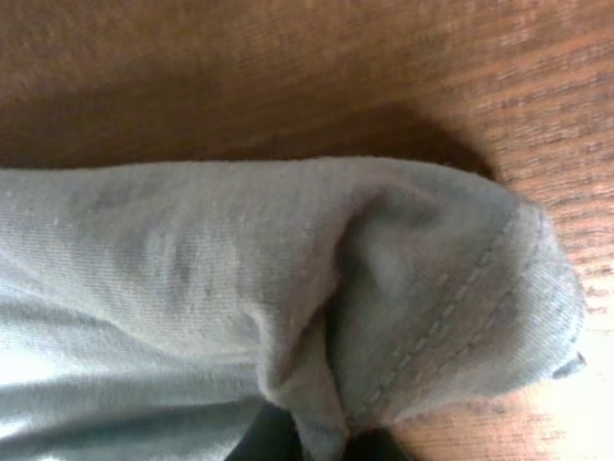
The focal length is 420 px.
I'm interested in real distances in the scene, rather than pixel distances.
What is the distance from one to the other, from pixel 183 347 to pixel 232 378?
0.017 m

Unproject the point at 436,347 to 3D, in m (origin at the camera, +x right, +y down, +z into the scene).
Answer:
(0.024, 0.022, 0.076)

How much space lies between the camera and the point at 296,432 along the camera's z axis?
62 millimetres

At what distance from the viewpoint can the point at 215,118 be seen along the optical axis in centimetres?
9.0

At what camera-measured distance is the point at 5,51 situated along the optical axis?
3.87 inches

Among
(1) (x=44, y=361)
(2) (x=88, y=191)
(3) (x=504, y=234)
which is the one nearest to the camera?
(3) (x=504, y=234)

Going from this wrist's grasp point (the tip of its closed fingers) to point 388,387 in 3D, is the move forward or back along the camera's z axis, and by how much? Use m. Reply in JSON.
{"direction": "back", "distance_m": 0.018}

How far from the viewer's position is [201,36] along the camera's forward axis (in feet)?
0.283

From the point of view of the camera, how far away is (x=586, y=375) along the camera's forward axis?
3.36 inches

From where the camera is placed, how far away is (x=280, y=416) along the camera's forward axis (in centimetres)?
6.6

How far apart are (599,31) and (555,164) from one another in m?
0.023

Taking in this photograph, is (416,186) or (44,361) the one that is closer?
(416,186)

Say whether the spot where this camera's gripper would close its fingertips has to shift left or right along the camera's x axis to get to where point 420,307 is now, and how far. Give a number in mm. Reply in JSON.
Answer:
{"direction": "right", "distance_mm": 18}

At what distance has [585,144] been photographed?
7.4cm

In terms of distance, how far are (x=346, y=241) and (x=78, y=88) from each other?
0.072m

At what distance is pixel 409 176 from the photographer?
0.244ft

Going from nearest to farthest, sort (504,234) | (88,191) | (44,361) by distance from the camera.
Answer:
(504,234) → (88,191) → (44,361)

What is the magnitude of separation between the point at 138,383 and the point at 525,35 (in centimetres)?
11.6

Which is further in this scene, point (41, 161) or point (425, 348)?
point (41, 161)

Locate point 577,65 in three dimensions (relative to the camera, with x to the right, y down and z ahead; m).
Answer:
(0.048, -0.029, 0.071)

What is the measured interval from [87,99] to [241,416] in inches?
3.31

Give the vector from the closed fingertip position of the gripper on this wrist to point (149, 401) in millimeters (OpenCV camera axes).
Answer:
(-43, 10, 14)

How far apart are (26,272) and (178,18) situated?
0.067m

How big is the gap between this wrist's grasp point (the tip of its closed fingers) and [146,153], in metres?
0.065

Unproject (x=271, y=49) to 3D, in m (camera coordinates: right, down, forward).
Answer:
(-0.007, -0.036, 0.083)

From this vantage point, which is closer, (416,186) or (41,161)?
(416,186)

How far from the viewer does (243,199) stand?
0.263ft
